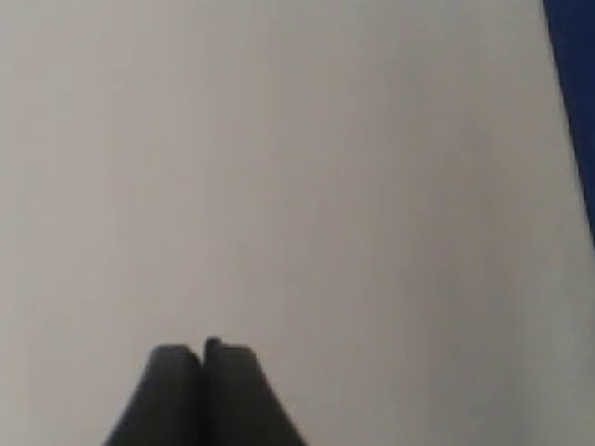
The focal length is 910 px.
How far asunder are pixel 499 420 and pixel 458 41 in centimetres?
13.3

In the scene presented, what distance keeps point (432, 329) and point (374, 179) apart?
0.179 ft

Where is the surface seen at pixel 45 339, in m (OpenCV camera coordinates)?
(-0.078, 0.036, 0.279)

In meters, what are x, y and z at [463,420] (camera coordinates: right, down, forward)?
(0.055, 0.066, 0.323)

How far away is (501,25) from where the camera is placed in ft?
1.130

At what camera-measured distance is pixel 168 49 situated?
301mm

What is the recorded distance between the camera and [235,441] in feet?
0.302

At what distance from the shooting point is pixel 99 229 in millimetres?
288

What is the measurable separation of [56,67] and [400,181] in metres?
0.124

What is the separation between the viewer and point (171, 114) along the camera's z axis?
0.299 meters

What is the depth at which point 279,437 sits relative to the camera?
0.093 metres

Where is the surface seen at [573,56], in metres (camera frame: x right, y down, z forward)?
(0.099, -0.060, 0.343)

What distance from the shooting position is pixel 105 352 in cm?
28.5

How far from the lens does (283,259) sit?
1.009ft

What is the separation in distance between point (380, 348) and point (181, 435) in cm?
22.8

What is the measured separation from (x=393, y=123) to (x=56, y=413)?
15.0cm

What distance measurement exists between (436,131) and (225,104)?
0.077 meters

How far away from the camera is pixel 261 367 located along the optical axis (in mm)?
301
